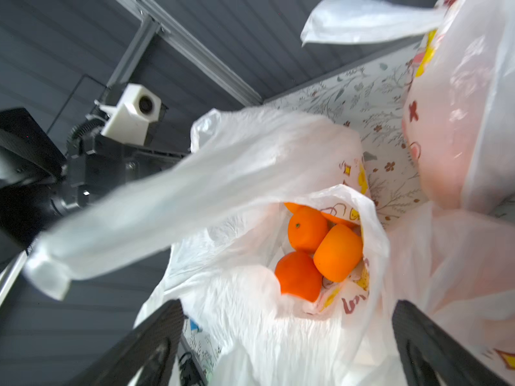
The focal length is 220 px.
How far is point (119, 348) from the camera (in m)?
0.068
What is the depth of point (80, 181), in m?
0.191
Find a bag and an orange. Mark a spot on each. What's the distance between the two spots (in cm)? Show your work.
Bag: at (508, 65), depth ~ 16.0 cm
Orange: at (300, 278), depth ~ 31.3 cm
Offset across the image ~ 25.2 cm
Depth offset = 31.3 - 16.0 = 15.3 cm
Straight-line distance = sqrt(offset across the image**2 + depth offset**2) = sqrt(25.2**2 + 15.3**2) = 29.5 cm
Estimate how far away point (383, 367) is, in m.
0.126
